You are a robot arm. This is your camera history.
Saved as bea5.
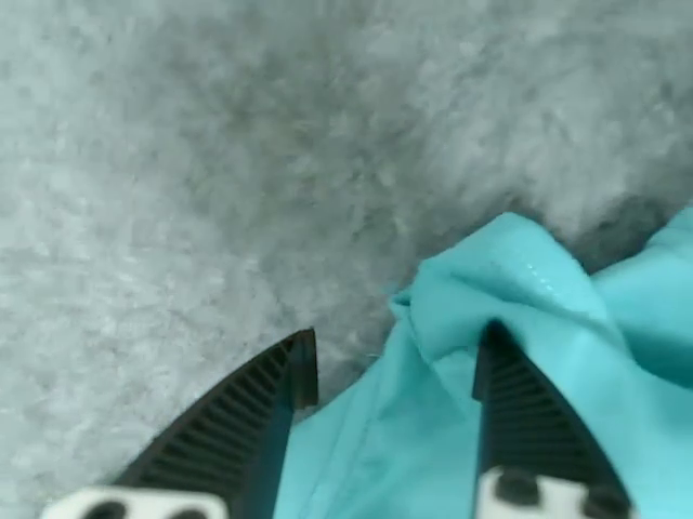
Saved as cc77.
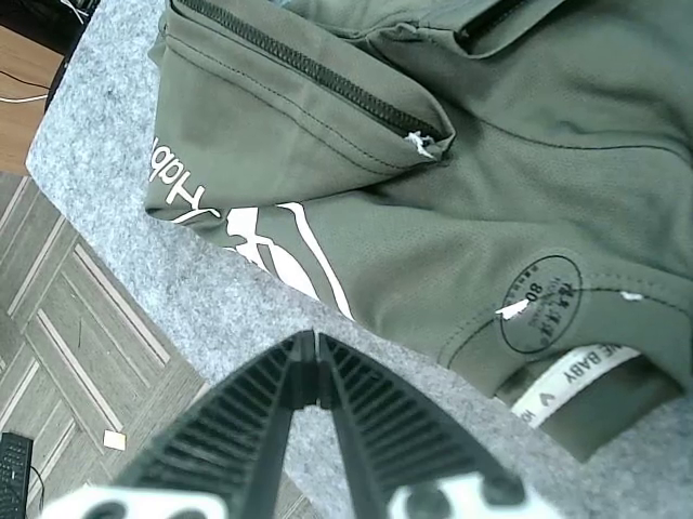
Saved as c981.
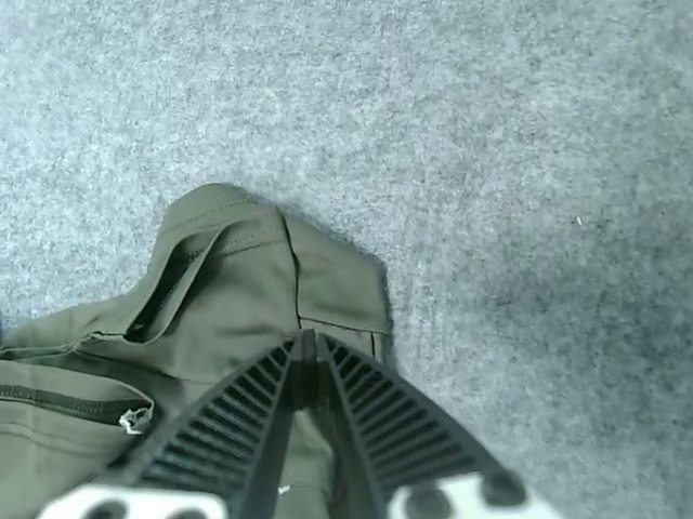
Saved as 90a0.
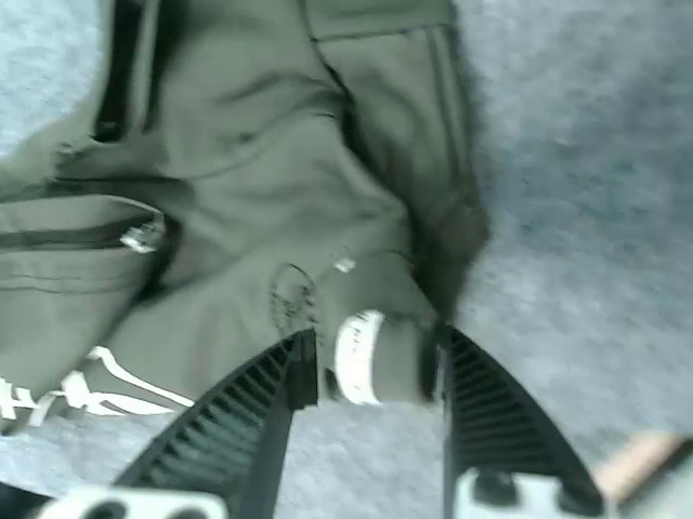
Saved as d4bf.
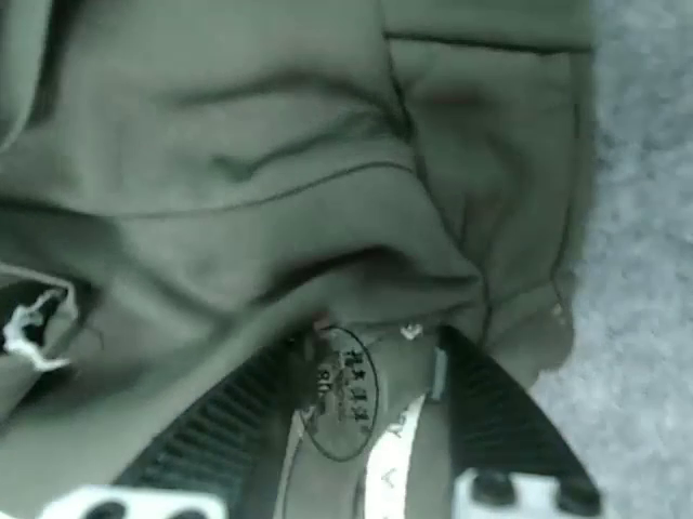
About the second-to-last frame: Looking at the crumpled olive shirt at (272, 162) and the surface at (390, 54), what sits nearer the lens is the surface at (390, 54).
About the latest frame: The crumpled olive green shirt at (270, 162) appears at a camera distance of 10 cm.
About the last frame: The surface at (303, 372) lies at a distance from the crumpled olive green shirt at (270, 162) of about 5 cm.
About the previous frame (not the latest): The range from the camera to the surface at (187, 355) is 20 cm.
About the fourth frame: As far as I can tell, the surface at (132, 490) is 8 cm from the camera.
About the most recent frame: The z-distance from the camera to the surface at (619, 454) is 13 cm.
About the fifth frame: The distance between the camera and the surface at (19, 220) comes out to 10 cm.
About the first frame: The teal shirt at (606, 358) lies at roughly 12 cm from the camera.
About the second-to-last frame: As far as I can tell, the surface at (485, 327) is 16 cm from the camera.
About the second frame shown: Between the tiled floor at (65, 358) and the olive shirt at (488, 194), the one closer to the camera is the olive shirt.
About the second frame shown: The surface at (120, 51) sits 30 cm from the camera.
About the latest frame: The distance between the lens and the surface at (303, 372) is 11 cm.
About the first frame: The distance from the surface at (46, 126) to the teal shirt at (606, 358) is 17 cm.
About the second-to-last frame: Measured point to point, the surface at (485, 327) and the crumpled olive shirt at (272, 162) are 9 cm apart.
